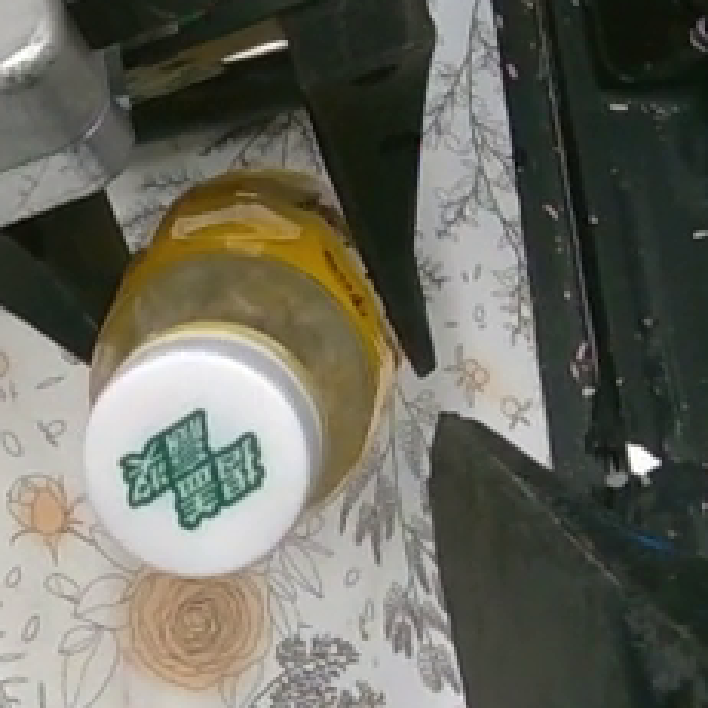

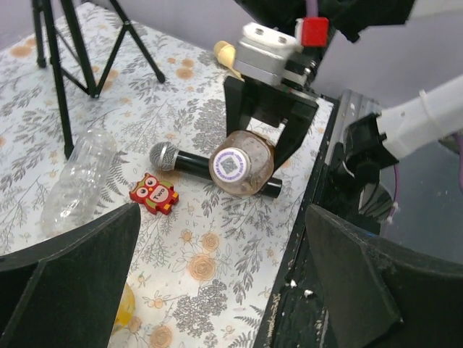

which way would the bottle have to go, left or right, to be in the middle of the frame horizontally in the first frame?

right

